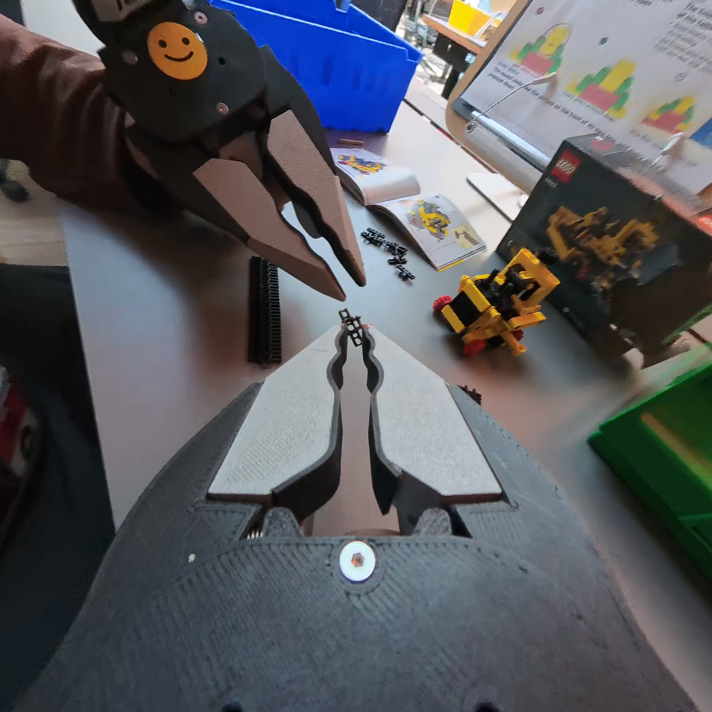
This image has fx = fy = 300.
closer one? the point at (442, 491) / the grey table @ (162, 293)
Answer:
the point at (442, 491)
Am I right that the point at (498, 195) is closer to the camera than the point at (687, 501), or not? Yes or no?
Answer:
no
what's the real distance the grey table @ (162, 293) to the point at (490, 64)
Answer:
Approximately 47.2 cm.
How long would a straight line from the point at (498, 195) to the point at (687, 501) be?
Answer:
The distance is about 44.1 cm.
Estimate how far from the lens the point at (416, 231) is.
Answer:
I'd estimate 31.7 cm.
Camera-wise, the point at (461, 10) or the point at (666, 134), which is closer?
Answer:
the point at (666, 134)
